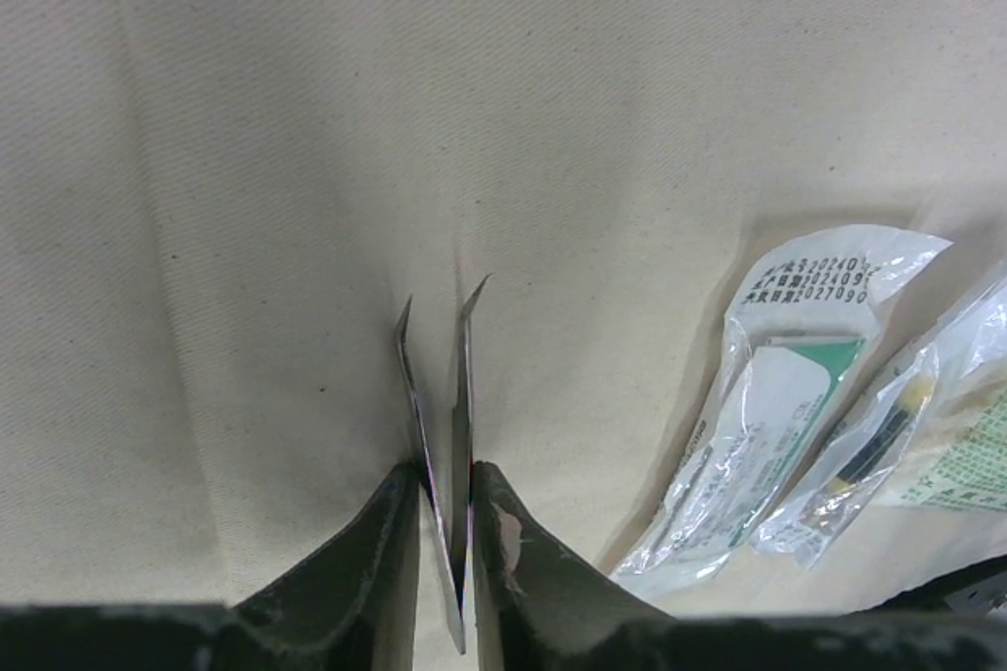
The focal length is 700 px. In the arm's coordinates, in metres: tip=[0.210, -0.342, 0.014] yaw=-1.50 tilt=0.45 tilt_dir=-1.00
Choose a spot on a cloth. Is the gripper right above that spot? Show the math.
Cloth: at (117, 203)
Going straight down, the gripper lands at: (442, 479)
Offset right in the image ≈ -0.046 m
Offset up in the image ≈ 0.070 m
Image right, in the arm's axes = (cos(yaw), sin(yaw)) = (cos(-1.50), sin(-1.50)) = (0.071, -0.997)
Image up, in the arm's axes = (-sin(yaw), cos(yaw)) = (0.997, 0.071)
Move = offset right × image right + offset up × image up = -0.046 × (0.071, -0.997) + 0.070 × (0.997, 0.071) = (0.067, 0.051) m
Target = tip + move = (0.210, -0.342) + (0.067, 0.051) = (0.277, -0.291) m
Distance to move = √(0.067² + 0.051²) = 0.084 m
Lined up (within 0.02 m)? 0.084 ≥ 0.02, so no
